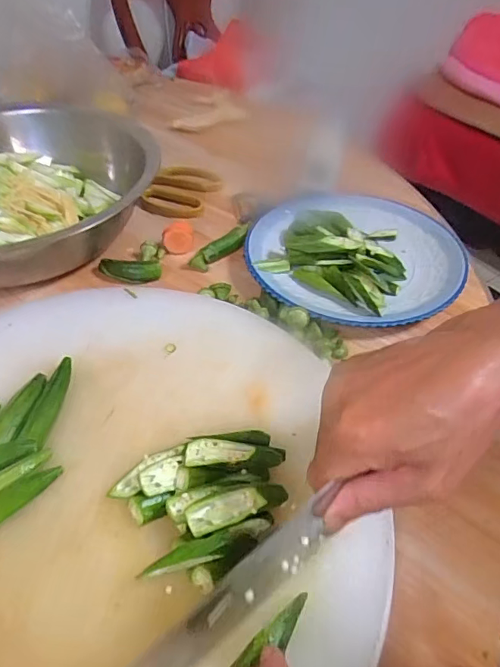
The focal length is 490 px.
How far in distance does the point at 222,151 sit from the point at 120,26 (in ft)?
1.48

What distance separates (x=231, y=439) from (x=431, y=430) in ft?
0.50

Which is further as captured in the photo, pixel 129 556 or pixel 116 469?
pixel 116 469

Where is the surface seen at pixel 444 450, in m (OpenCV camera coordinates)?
(0.095, 0.058, 0.238)

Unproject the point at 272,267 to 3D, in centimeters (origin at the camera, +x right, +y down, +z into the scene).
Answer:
(2.4, -7.0, 52.6)

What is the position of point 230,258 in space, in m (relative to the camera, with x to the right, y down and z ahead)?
(-0.022, -0.087, 0.569)

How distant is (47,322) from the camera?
44.5cm

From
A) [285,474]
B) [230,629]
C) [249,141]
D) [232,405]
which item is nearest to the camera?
[230,629]

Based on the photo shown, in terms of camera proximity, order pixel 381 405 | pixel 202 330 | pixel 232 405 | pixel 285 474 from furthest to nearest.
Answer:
pixel 202 330 → pixel 232 405 → pixel 285 474 → pixel 381 405

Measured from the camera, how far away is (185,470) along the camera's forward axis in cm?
33.1

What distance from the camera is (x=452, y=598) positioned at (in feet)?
1.07

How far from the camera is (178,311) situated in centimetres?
46.2

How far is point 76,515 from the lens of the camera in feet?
1.08

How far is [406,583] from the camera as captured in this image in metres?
0.33

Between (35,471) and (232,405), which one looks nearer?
(35,471)

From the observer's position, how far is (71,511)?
33.1 cm

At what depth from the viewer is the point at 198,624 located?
28.6 centimetres

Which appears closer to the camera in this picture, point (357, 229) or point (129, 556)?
point (129, 556)

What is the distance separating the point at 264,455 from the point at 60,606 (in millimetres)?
152

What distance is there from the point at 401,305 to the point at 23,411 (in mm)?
358

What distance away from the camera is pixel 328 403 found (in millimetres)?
261

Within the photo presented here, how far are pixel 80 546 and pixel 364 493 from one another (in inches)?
7.33

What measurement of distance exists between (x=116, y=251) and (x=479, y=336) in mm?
430
